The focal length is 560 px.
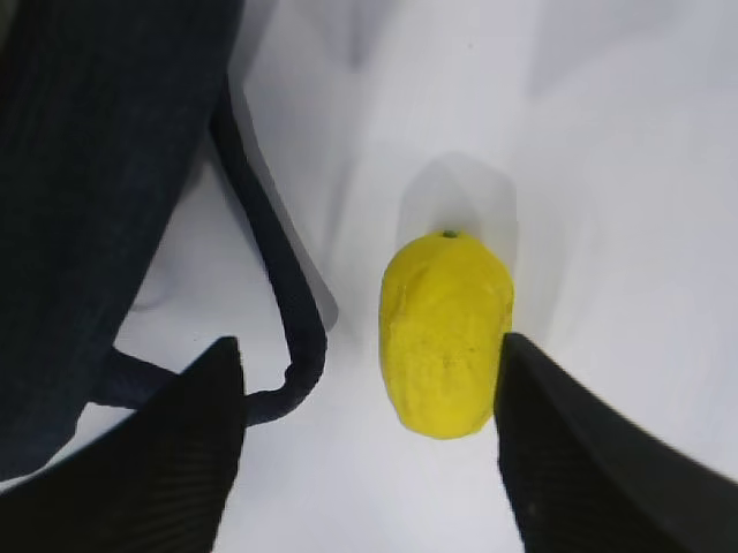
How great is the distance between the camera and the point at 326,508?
0.275m

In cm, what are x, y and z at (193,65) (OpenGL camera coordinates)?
(-5.8, 6.2, -18.5)

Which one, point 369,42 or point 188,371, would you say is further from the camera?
point 369,42

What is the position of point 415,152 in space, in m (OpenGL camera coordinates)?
(0.017, 0.040, -0.221)

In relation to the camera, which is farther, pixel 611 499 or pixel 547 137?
pixel 547 137

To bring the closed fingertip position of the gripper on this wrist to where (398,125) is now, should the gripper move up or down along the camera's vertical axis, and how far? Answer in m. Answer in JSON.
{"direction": "up", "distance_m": 0.076}

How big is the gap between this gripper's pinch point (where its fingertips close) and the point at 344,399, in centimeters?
14.3

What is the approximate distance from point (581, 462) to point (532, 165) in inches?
5.91

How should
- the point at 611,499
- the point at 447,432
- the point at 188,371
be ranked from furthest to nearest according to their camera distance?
the point at 447,432 > the point at 188,371 > the point at 611,499

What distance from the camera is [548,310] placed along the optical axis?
22.1 centimetres

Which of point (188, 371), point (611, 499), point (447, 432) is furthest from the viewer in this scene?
point (447, 432)

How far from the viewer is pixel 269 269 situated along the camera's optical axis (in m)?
0.246

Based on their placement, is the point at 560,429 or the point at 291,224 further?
the point at 291,224

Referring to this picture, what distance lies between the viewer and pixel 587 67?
0.649 ft

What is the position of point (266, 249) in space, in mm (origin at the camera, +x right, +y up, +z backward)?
(-45, 3, -244)

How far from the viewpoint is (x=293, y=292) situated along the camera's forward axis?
0.798ft

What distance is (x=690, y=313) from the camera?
20.8 cm

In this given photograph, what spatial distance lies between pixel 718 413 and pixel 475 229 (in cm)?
11.4

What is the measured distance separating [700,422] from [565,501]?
0.168 meters

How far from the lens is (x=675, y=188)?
19.9cm

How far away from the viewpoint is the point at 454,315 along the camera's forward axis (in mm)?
183

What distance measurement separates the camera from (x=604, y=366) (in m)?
0.221

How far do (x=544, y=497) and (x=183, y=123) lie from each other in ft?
0.517

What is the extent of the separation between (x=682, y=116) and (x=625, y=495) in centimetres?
16.6

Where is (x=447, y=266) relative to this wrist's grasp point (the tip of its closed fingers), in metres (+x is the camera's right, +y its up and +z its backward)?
(0.027, 0.022, -0.066)

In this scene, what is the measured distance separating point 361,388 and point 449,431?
0.065 meters

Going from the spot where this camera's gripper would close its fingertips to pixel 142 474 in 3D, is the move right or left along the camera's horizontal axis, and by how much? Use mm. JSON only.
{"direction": "left", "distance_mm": 27}
